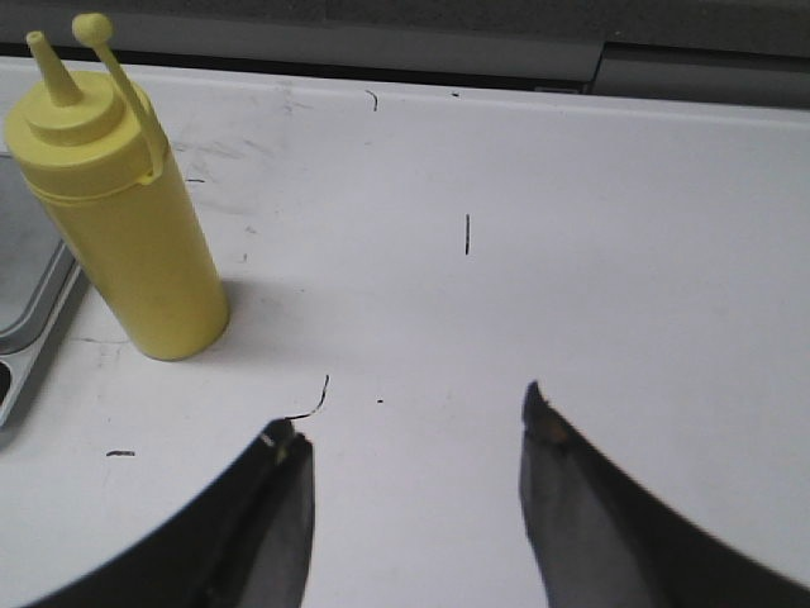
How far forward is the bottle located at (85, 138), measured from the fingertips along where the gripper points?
Roughly 16.2 cm ahead of the tips.

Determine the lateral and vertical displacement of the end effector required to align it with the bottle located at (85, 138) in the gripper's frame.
It's 13.2 cm left and 3.9 cm up.

